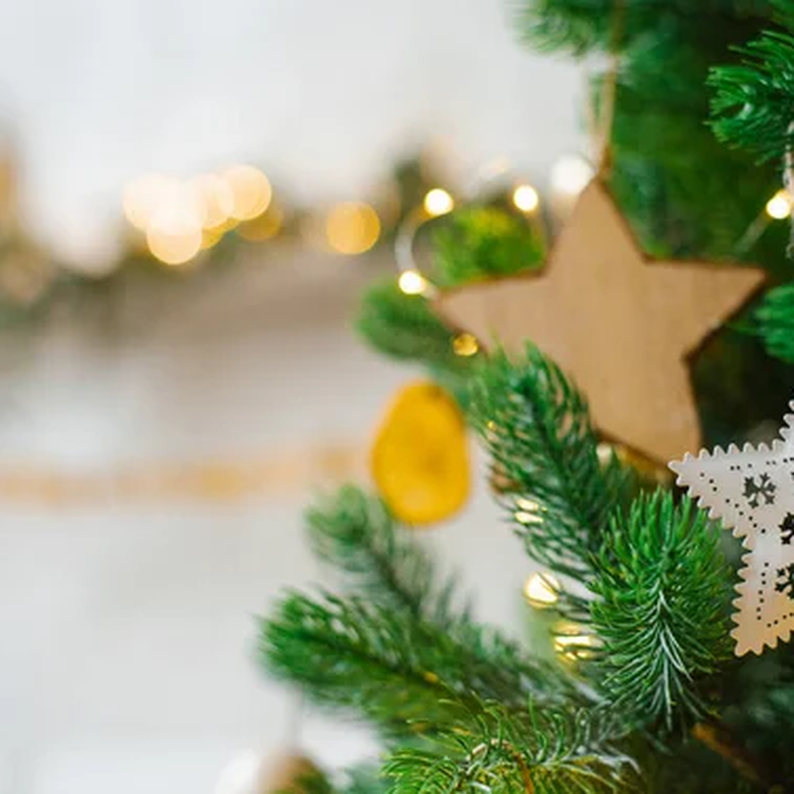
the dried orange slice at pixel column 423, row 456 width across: 3.4 cm.
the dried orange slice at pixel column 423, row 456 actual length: 5.0 cm.
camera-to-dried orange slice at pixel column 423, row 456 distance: 62.7 cm.
